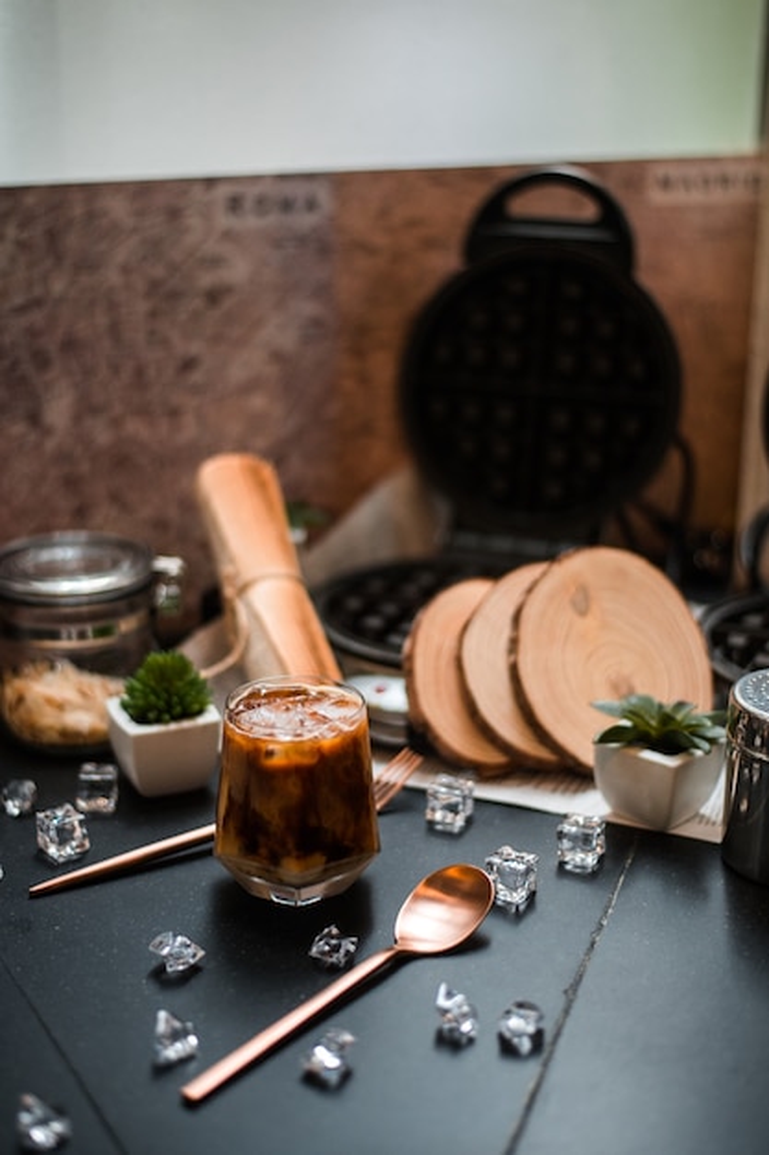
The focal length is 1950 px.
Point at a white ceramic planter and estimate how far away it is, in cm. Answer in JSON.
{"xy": [655, 783], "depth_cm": 93.2}
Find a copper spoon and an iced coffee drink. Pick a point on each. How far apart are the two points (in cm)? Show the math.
Copper spoon: pixel (414, 934), depth ≈ 85.4 cm
Iced coffee drink: pixel (295, 788), depth ≈ 85.0 cm
Difference in the image plane ≈ 8.2 cm
Depth difference = 85.4 - 85.0 = 0.4 cm
Straight-line distance = √(difference in the image plane² + depth difference²) = √(8.2² + 0.4²) = 8.2 cm
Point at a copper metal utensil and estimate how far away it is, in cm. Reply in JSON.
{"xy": [203, 836], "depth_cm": 92.7}
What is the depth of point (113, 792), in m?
0.96
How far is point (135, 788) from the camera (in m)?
0.98
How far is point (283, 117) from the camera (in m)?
1.15
